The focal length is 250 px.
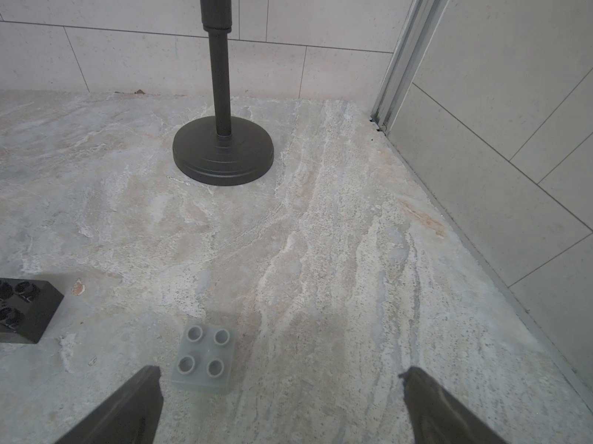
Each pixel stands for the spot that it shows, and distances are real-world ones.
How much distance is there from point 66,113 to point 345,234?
0.379 meters

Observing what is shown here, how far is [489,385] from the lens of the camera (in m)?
0.177

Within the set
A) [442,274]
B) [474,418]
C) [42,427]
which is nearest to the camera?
[474,418]

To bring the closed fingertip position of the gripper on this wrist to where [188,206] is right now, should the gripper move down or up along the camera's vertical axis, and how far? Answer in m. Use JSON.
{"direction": "up", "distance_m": 0.069}

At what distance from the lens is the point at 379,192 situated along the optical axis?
11.91 inches

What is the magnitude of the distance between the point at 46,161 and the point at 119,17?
0.193 m

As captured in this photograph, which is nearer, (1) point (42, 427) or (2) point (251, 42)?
(1) point (42, 427)

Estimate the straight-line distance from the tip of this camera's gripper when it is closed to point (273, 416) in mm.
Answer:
71

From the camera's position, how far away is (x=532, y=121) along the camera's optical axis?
0.266m

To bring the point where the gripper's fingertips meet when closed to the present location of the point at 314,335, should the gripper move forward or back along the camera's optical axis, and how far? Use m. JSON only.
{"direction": "forward", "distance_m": 0.085}

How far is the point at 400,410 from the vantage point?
156mm

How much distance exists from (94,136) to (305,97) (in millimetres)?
313

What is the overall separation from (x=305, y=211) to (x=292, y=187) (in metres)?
0.037

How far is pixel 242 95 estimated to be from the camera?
1.341ft

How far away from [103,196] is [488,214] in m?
0.410

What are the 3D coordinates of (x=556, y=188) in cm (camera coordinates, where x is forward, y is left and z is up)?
(24.5, -23.4, 2.7)

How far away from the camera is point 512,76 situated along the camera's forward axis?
28.6 centimetres

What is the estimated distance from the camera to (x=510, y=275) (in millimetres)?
278

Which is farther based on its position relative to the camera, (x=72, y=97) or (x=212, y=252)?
(x=72, y=97)

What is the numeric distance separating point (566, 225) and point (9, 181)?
20.23 inches

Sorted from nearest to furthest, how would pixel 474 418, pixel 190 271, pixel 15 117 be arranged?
pixel 474 418 → pixel 190 271 → pixel 15 117

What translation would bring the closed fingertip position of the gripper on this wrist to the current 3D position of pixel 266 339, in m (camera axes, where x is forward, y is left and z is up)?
(0.077, 0.015, -0.022)

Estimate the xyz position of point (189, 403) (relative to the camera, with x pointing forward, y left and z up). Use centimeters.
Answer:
(13.7, 6.3, -10.0)

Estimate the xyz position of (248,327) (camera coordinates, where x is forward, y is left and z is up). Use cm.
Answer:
(17.3, 3.5, -7.0)

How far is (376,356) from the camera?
17.5 cm

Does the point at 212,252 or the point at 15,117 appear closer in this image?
the point at 212,252

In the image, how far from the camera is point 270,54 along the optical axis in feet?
1.258
